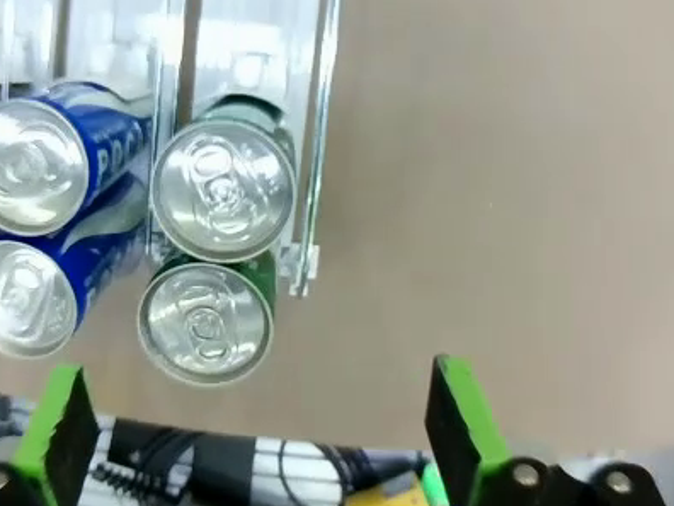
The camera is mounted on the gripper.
Not the length, the width: how wide is the green can at <203, 312>?
1: 5.0 centimetres
2: 9.7 centimetres
1
